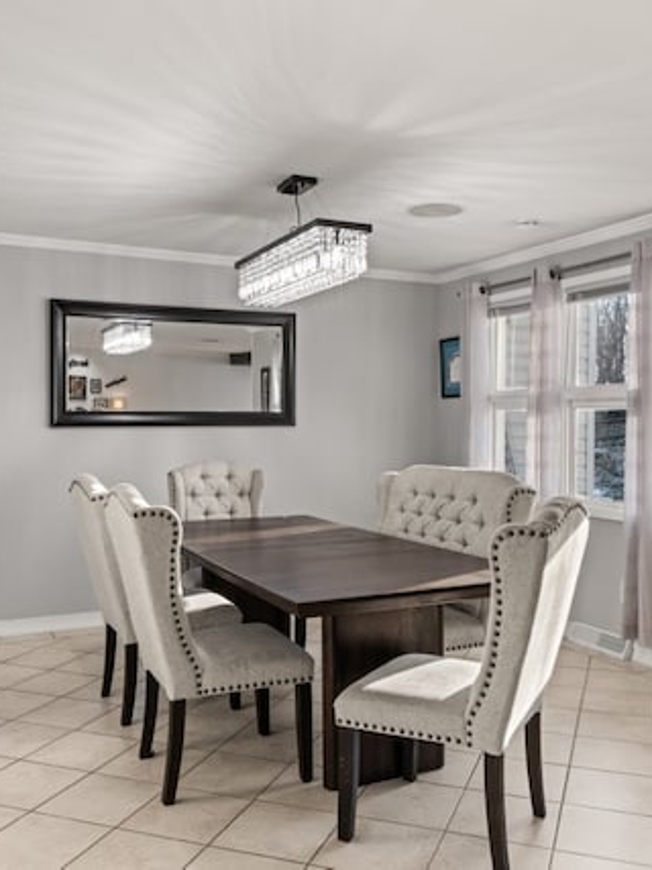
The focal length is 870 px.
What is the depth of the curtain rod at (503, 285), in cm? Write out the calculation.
Edge pixels: (482, 290), (531, 281)
Physical span ≈ 32.5 cm
Span in the image = sqrt((531 - 482)^2 + (290 - 281)^2) = 50 px
Depth = focal length * physical span / span in the image = 870 * 32.5 / 50 = 565.5 cm
